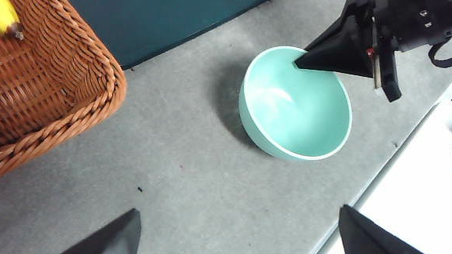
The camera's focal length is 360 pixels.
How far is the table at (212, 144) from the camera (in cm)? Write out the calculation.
Physical size ~ 25.3 cm
Edge pixels: (139, 65), (311, 250)
Size in pixels = sqrt((311 - 139)**2 + (250 - 65)**2) = 253 px
Depth = focal length * physical size / size in pixels = 360 * 25.3 / 253 = 36.0 cm
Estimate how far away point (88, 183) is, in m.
0.301
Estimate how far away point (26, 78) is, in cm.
30.4
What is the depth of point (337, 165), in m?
0.409
